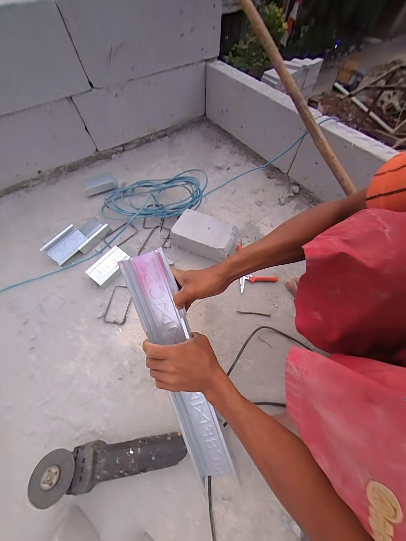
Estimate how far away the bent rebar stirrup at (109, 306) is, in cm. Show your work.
Edges: (123, 285), (112, 324)
Physical size ≈ 12.5 cm
Size in pixels = √((123 − 112)² + (324 − 285)²) = 41 px
Focal length ≈ 180 px
Depth = focal length × physical size ÷ size in pixels = 180 × 12.5 ÷ 41 = 54.9 cm
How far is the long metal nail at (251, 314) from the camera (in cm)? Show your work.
Edges: (236, 312), (270, 315)
Physical size ≈ 10.2 cm
Size in pixels = √((270 − 236)² + (315 − 312)²) = 34 px
Depth = focal length × physical size ÷ size in pixels = 180 × 10.2 ÷ 34 = 54.0 cm
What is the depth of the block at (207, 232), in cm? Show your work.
Edges: (174, 224), (232, 246)
Physical size ≈ 21.6 cm
Size in pixels = √((232 − 174)² + (246 − 224)²) = 62 px
Depth = focal length × physical size ÷ size in pixels = 180 × 21.6 ÷ 62 = 62.7 cm
